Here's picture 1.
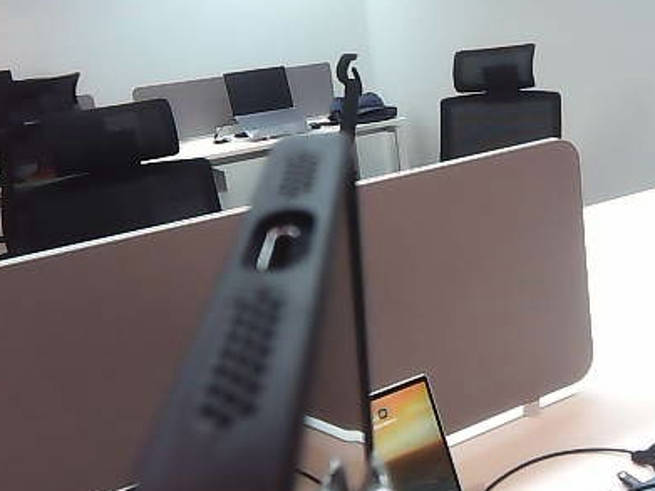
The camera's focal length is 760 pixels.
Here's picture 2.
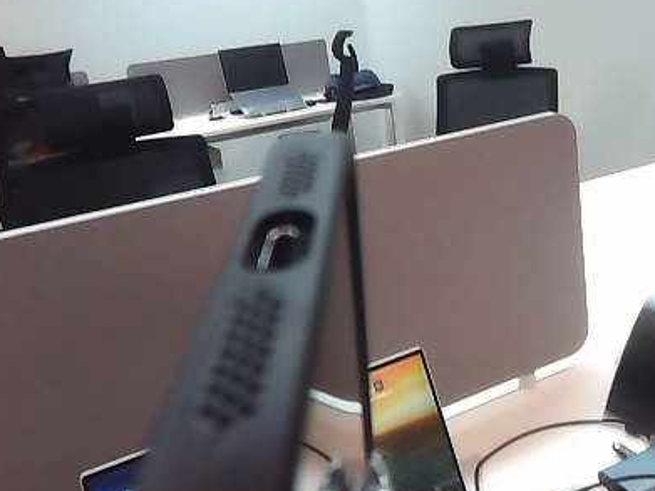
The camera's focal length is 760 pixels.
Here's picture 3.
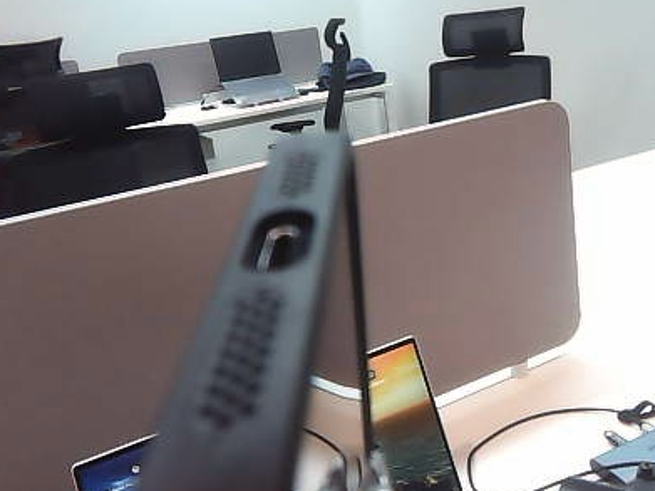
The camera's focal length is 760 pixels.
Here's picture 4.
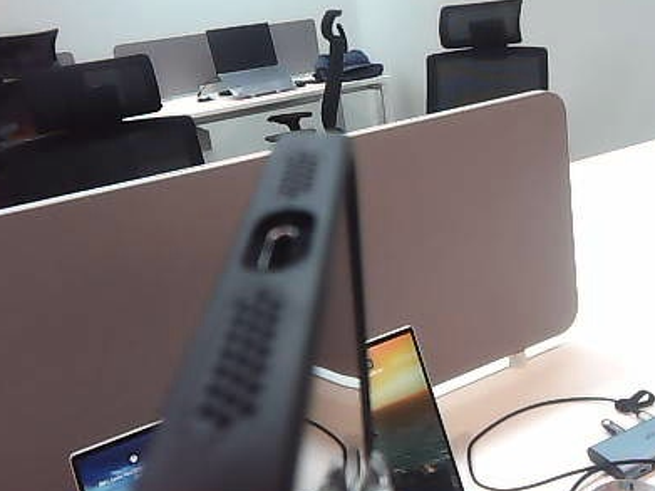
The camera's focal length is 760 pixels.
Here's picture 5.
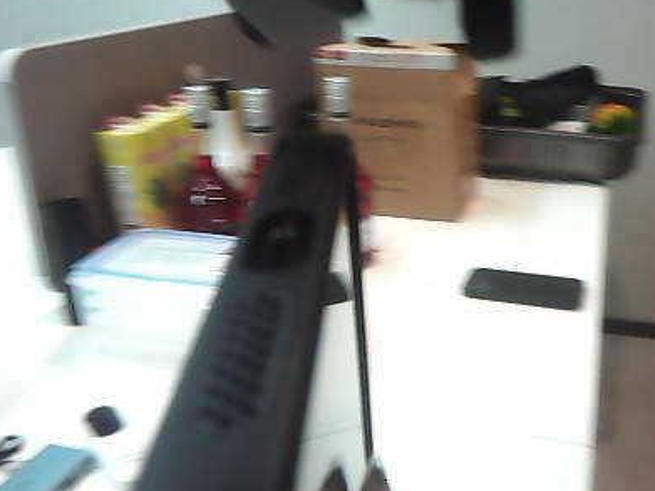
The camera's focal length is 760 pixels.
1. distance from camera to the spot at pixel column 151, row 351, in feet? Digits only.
3.0
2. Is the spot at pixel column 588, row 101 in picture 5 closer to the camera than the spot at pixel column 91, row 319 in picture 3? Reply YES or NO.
NO.
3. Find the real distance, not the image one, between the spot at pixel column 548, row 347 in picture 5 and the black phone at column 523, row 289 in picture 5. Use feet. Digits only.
0.5
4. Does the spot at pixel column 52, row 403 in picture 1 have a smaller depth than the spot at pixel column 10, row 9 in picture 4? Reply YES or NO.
YES.
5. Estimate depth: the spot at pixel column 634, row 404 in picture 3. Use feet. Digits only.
2.9
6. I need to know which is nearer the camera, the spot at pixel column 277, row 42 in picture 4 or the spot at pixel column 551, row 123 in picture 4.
spot at pixel column 551, row 123 in picture 4
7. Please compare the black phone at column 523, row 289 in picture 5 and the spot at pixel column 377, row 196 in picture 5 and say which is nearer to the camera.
black phone at column 523, row 289 in picture 5
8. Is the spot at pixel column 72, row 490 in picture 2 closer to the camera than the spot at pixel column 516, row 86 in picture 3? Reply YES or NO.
YES.
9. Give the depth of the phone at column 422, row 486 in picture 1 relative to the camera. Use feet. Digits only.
2.2
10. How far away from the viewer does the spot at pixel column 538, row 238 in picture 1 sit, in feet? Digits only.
3.0
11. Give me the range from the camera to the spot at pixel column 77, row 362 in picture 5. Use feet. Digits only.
3.1
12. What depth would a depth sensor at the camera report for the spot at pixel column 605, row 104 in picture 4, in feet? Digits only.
10.2
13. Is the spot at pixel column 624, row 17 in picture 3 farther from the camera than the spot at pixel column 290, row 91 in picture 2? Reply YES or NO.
NO.
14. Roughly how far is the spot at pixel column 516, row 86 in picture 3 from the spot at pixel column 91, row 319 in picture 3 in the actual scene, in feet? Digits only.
7.0
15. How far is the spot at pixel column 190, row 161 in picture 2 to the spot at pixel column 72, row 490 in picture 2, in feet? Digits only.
4.4
